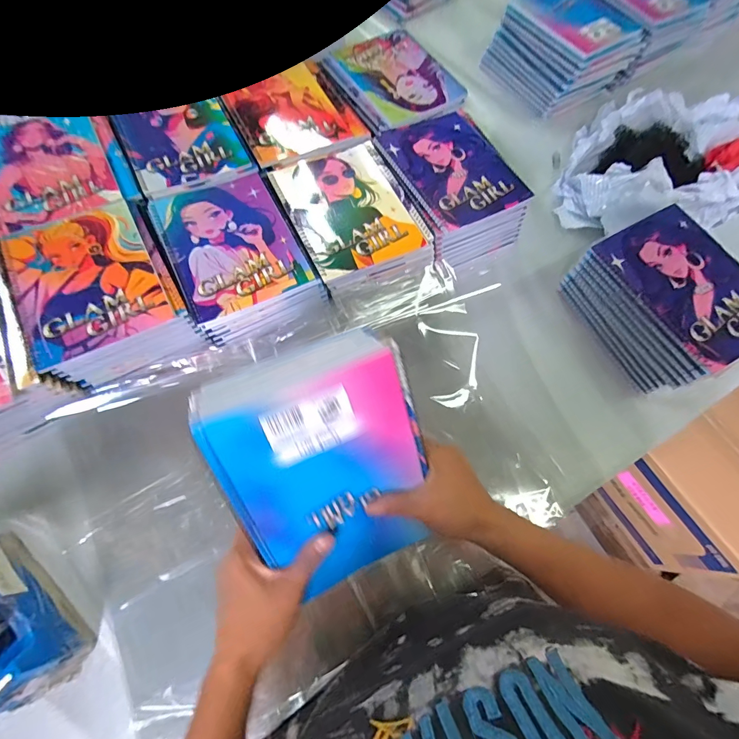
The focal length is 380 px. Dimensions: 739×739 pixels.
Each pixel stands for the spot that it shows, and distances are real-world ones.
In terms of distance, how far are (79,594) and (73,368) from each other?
24.2 cm

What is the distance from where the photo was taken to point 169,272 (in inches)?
18.39

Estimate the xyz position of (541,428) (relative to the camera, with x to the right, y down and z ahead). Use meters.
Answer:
(0.227, 0.078, 0.507)

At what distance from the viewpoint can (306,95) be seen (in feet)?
1.94

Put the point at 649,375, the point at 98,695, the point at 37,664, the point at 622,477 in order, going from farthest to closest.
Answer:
the point at 622,477 → the point at 649,375 → the point at 98,695 → the point at 37,664

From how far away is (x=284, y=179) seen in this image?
0.52m

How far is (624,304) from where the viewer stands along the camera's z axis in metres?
0.48

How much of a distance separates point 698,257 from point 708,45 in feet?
2.49

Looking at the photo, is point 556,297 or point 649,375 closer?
point 649,375

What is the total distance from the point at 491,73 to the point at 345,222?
1.781 feet

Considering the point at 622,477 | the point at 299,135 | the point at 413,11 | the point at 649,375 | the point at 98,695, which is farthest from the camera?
the point at 622,477

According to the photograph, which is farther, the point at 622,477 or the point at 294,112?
the point at 622,477

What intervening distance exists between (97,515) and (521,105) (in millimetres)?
958

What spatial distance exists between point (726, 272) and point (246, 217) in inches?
23.61

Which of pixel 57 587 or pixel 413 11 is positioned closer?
pixel 57 587

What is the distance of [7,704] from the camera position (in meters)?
0.33

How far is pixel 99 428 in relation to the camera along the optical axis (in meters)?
0.47

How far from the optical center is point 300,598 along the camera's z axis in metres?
0.31

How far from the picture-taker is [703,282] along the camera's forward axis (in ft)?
1.51

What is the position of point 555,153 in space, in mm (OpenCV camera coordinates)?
(338, -394, 698)

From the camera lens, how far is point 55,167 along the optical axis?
508 mm

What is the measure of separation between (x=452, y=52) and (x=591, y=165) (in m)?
0.41

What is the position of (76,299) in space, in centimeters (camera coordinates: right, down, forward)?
(-33.5, -8.0, 43.8)
